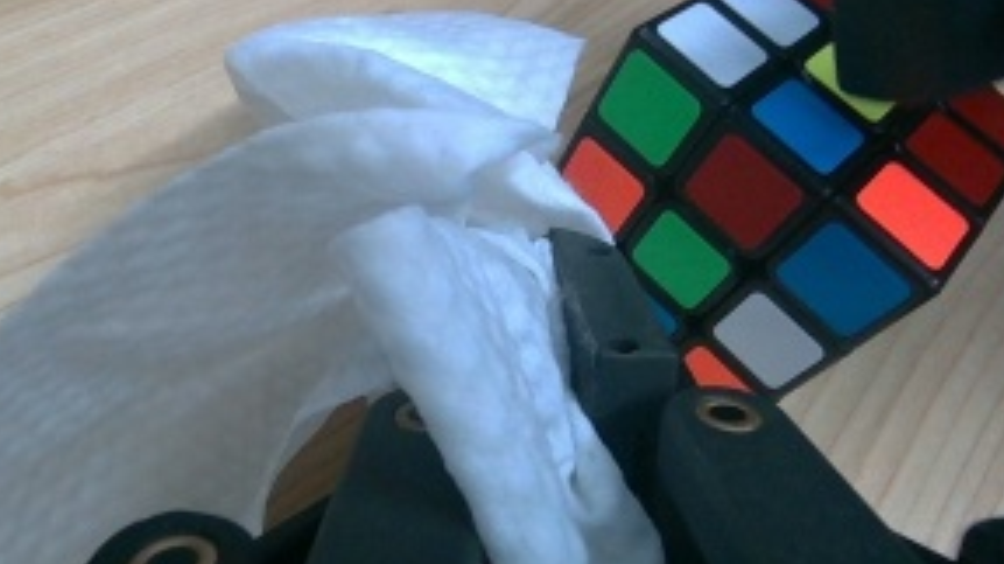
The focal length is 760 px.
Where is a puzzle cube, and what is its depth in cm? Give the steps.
Location: (788, 201)
Endpoints: (617, 60), (927, 299)
Apparent size = sqrt((927 - 617)^2 + (299 - 60)^2) = 391 px
True size ≈ 5.7 cm
Distance from the camera = focal length * true size / apparent size = 760 * 5.7 / 391 = 11.1 cm
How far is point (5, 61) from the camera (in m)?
0.149
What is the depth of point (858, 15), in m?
0.094
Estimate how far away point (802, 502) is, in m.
0.061
